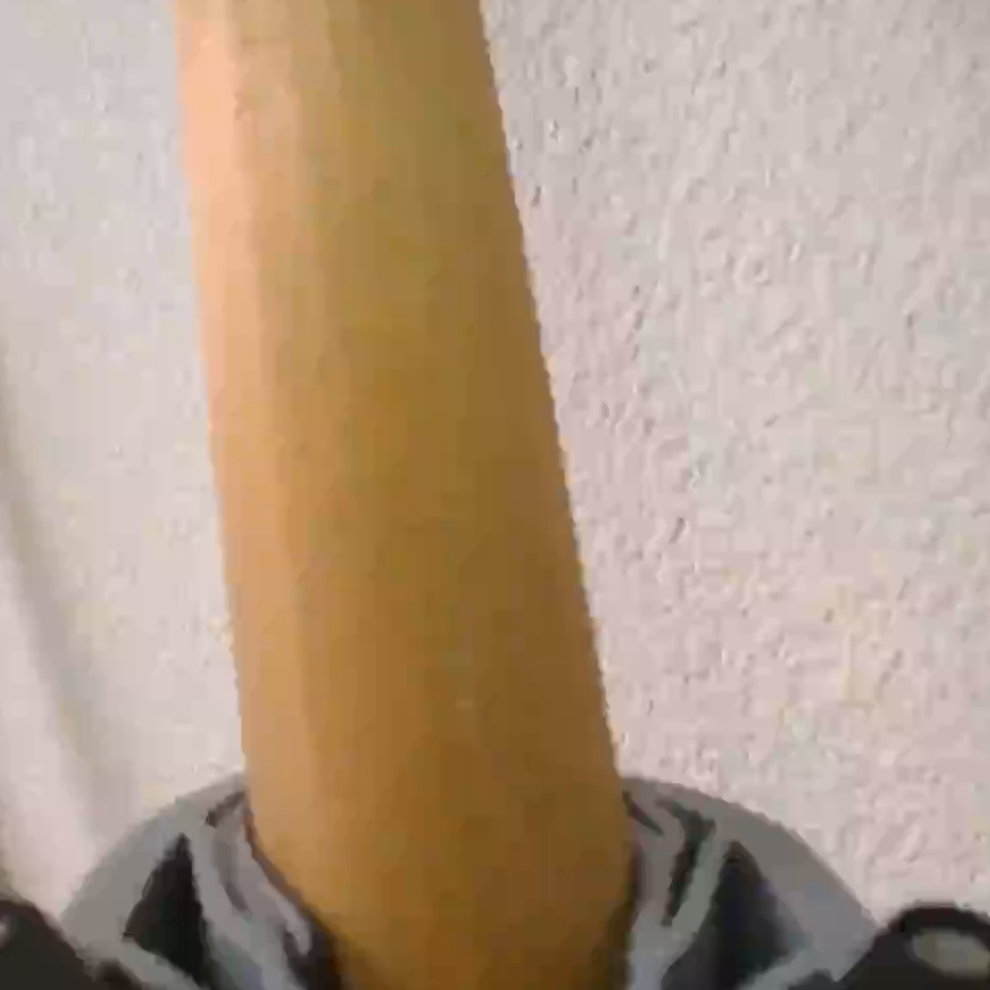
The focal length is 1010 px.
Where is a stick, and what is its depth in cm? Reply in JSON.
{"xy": [368, 318], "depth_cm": 8.5}
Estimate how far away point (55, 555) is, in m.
0.35
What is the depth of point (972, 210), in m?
0.18
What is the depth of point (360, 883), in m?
0.08
